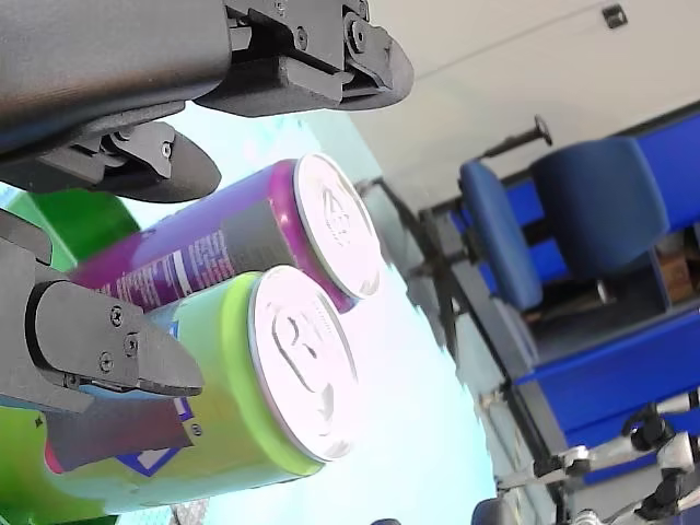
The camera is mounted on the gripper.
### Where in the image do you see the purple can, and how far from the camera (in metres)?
(219, 246), 0.24 m

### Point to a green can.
(219, 415)

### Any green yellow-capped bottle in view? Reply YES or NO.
NO.

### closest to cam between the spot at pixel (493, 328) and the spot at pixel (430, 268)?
spot at pixel (430, 268)

